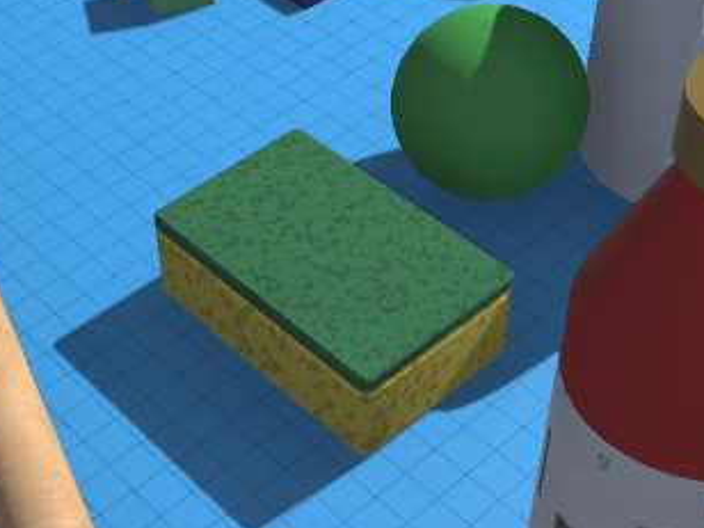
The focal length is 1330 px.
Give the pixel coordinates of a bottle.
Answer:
(693, 396)

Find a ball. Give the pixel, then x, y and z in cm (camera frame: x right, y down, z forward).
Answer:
(490,101), at (4.3, -5.1, 42.6)

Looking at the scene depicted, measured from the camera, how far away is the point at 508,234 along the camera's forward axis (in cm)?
46.1

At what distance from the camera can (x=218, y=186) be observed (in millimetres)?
424

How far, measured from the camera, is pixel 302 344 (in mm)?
382

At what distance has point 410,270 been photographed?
0.40 m
